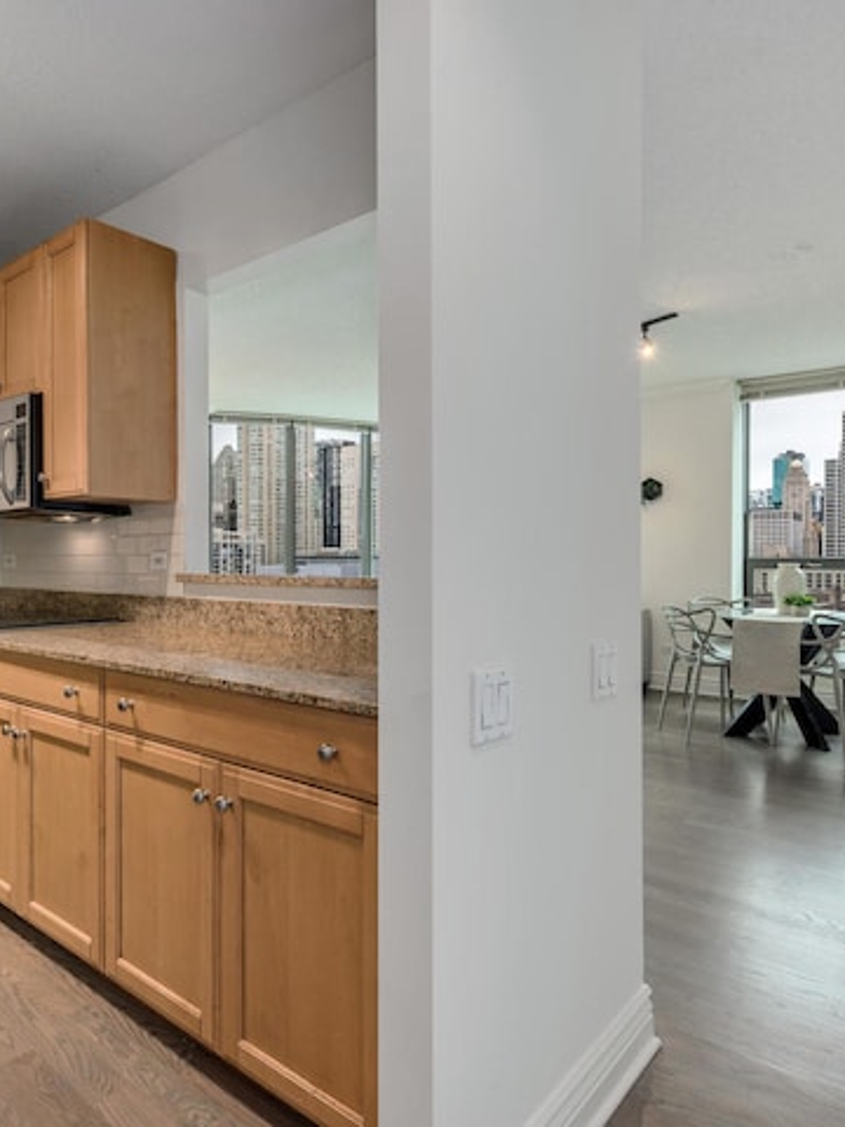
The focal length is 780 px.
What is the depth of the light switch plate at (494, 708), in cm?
131.5
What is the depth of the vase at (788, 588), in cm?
519.5
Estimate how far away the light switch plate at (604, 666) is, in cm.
170.8
